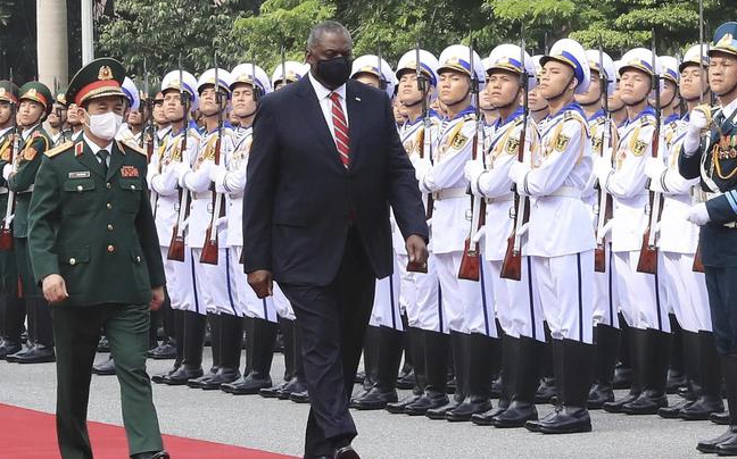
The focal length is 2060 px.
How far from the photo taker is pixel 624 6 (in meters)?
21.9

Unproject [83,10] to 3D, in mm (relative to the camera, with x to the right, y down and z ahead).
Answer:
(-3834, -2947, 27687)

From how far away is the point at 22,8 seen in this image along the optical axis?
3988cm

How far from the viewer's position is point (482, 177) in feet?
37.6

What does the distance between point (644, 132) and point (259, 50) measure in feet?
51.9

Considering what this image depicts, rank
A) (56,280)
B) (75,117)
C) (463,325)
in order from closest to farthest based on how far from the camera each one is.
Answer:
(56,280)
(463,325)
(75,117)

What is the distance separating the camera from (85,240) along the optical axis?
9.12 m

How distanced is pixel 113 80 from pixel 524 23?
14.6 meters

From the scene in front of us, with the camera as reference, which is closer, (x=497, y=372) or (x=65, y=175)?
(x=65, y=175)

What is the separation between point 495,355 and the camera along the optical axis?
1288 cm

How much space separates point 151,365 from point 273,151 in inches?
252

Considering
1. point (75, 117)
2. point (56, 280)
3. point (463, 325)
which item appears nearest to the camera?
point (56, 280)

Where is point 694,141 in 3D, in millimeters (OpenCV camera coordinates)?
(1580, -427, 9936)

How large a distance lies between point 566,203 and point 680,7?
1044cm

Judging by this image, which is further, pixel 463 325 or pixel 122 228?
pixel 463 325

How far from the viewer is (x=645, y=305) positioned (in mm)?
12285

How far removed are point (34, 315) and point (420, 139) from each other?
4780 mm

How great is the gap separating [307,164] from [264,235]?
0.38m

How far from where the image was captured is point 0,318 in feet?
54.0

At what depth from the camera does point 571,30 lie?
22711mm

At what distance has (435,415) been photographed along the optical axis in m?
11.8

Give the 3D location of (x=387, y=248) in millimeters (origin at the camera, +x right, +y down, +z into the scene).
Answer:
(85, 85, 9315)

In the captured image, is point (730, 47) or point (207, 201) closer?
point (730, 47)
